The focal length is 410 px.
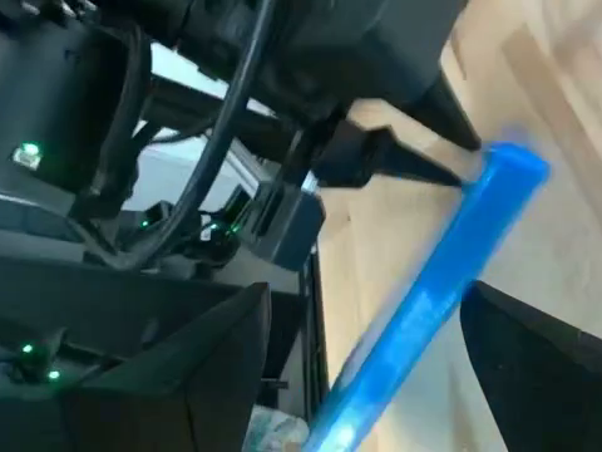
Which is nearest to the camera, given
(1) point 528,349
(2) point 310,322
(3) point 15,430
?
(3) point 15,430

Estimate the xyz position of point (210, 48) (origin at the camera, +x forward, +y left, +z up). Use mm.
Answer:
(162, 35, 70)

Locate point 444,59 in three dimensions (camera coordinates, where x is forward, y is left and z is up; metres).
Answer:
(0.264, -0.096, 0.111)

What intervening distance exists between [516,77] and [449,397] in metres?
0.17

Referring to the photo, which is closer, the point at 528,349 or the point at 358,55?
the point at 528,349

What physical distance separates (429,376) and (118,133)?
0.19m

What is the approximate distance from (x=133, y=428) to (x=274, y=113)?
0.512 feet

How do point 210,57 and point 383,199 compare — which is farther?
point 383,199

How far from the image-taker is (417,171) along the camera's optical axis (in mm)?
203

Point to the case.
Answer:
(453, 294)

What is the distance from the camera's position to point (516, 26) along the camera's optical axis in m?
0.21

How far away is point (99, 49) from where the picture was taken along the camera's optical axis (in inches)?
6.11

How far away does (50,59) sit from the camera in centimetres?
15.0

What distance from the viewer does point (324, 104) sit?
6.90 inches

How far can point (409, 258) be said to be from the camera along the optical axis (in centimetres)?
25.4

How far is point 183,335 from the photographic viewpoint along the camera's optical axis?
2.95 inches

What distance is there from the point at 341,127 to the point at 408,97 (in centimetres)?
4.8

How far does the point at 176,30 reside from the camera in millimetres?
159
